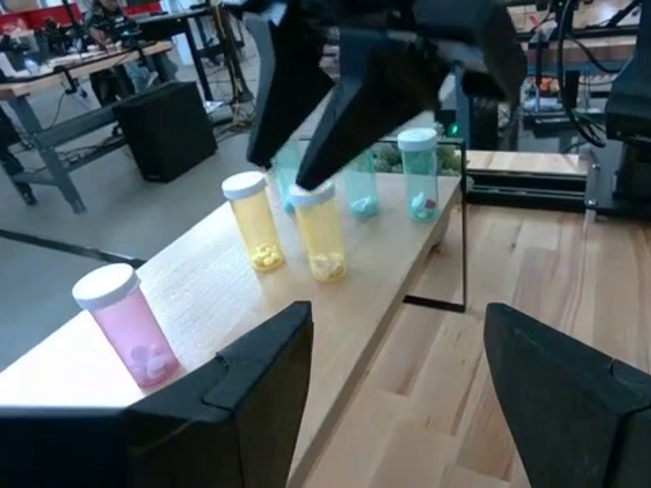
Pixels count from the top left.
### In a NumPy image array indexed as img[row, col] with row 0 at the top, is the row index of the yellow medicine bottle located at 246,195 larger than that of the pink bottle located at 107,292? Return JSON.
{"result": "no"}

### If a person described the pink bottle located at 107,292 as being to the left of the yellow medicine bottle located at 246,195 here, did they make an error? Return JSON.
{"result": "no"}

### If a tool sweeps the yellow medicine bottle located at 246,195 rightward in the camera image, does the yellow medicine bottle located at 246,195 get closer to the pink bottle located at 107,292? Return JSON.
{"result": "no"}

